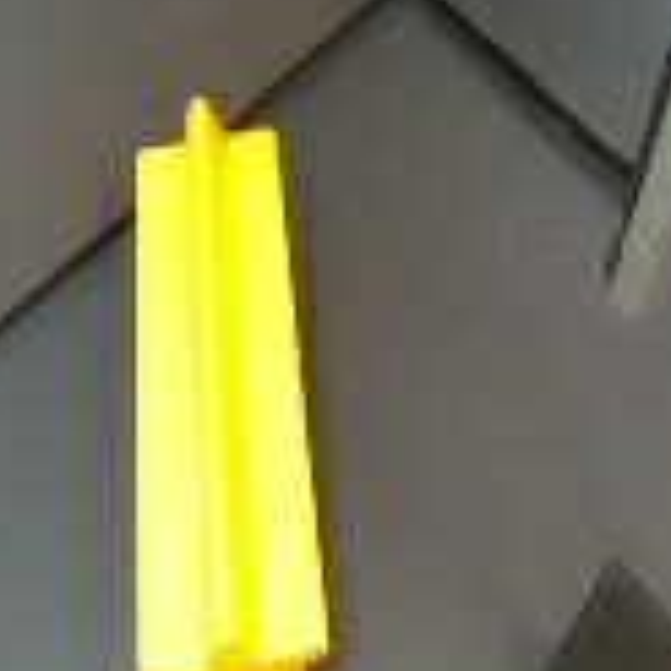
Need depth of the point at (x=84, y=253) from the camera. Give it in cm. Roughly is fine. 35cm
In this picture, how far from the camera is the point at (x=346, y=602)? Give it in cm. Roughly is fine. 29cm
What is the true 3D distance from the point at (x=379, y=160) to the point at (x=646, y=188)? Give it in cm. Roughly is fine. 24cm
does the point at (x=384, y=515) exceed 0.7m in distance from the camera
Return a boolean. false
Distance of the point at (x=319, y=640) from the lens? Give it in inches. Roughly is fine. 10in
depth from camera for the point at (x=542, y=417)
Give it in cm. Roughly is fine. 31cm
